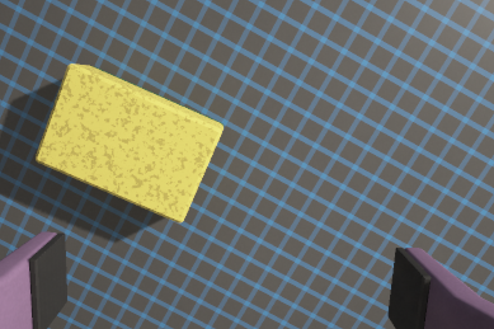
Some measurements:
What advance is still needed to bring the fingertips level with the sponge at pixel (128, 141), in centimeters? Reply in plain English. In the gripper's forward direction, the gap from the tips to the sponge at pixel (128, 141) measures 14.5 cm.
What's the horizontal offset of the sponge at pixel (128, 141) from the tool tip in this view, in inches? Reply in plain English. The side offset from the fingertips to the sponge at pixel (128, 141) works out to 2.3 in to the left.
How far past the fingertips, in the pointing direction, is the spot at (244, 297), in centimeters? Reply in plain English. Looking down the gripper's axis, the fingertips are behind the spot at (244, 297) by 18.3 cm.
